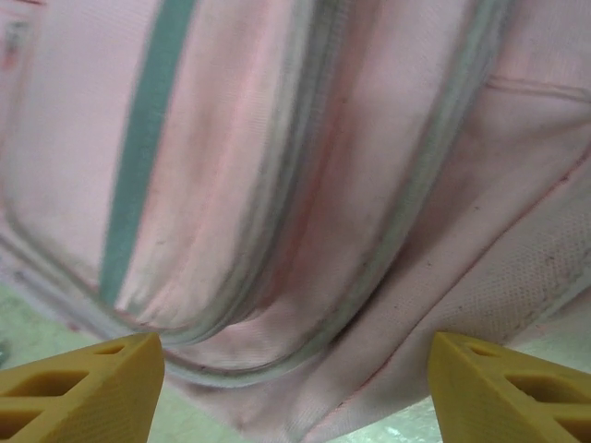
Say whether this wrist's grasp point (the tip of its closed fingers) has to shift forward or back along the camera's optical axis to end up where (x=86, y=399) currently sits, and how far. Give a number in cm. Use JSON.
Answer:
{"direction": "back", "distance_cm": 3.1}

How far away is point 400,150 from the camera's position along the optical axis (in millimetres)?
94

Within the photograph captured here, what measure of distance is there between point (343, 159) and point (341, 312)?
1.75 inches

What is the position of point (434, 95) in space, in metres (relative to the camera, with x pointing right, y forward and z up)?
(0.034, 0.089, 0.031)

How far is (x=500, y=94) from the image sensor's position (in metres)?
0.09

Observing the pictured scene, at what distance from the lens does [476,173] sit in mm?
92

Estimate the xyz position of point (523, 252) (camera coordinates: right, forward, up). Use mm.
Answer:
(52, 82, -7)

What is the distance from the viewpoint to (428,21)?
0.09 meters

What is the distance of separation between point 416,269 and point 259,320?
0.05 meters

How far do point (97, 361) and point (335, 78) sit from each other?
0.291 feet

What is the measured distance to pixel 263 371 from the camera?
0.384 feet

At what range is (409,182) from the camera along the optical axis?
94mm

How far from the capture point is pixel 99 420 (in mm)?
66

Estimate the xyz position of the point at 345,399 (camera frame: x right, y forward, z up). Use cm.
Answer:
(1.4, 10.5, -5.2)

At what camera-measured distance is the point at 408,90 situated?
91mm

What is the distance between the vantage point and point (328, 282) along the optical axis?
0.356 ft

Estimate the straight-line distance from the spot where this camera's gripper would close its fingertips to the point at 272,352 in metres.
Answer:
0.03

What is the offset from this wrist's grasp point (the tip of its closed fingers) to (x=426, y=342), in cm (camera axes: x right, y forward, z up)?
(3.2, -0.1, 0.4)

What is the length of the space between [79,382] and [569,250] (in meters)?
0.10

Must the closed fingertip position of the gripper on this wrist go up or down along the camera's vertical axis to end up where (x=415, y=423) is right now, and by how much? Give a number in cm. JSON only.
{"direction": "down", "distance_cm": 4.7}

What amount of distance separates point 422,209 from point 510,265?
0.03 m
